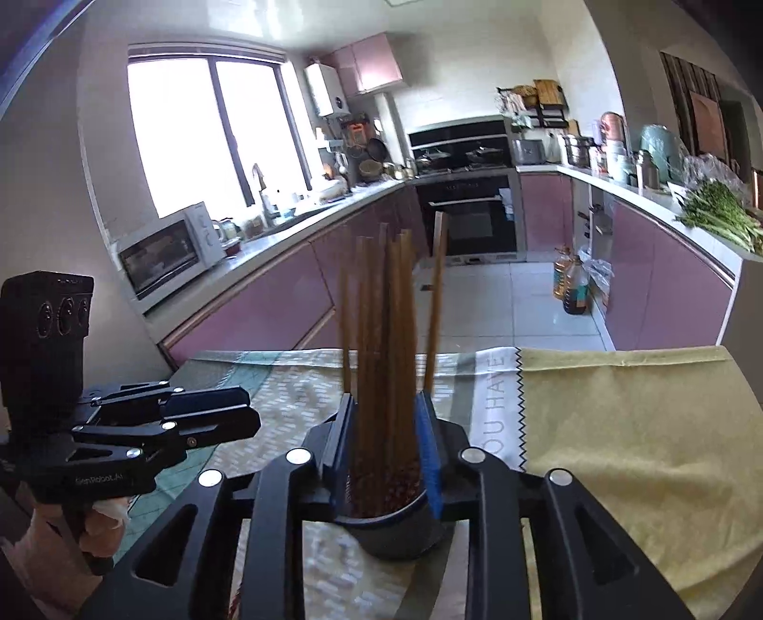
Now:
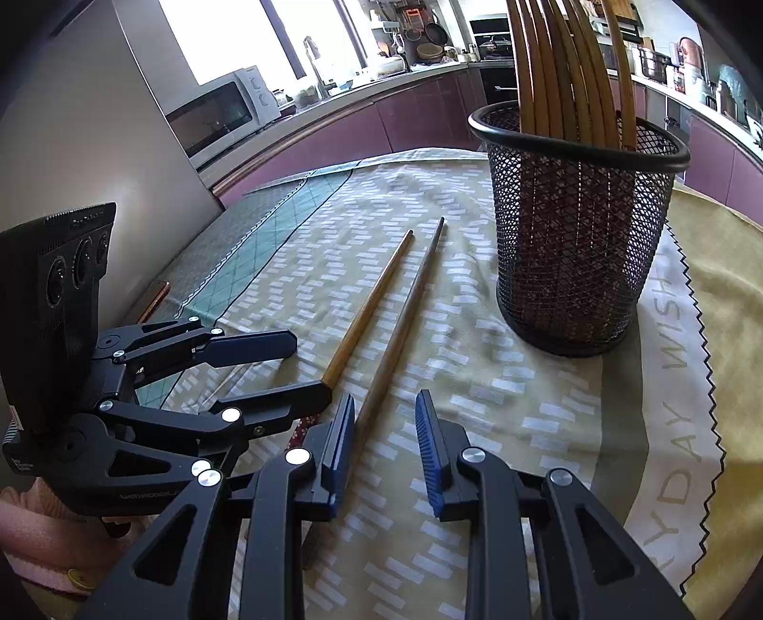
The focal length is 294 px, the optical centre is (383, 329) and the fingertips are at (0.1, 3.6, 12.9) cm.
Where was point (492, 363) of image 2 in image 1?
[342, 564]
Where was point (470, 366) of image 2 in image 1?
[330, 565]
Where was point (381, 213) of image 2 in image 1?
[287, 429]
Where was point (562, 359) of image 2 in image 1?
[386, 563]
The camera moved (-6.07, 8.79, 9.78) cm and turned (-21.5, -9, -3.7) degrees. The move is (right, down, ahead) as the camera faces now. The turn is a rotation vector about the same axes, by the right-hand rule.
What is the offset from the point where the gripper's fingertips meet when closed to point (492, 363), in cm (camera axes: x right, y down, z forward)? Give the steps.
Same point in image 1: (342, 564)
Lens distortion: too large to triangulate
Depth by eye ~ 13.0 cm
Right of the camera ~ 5.1 cm
Down from the camera ~ 1.6 cm
From the fingertips = (right, down, depth) - fingertips = (5.1, 1.6, 13.0) - (0.1, 3.6, 12.9) = (5.0, -2.0, 0.1) cm
Between the fingers? no
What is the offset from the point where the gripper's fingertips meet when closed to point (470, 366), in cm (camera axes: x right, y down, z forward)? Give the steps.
Same point in image 1: (330, 565)
Lens distortion: too large to triangulate
Depth by eye ~ 13.3 cm
Right of the camera ~ 4.1 cm
Down from the camera ~ 1.7 cm
From the fingertips = (right, down, depth) - fingertips = (4.1, 1.7, 13.3) - (0.1, 3.6, 12.9) = (4.0, -1.9, 0.4) cm
Between the fingers? maybe
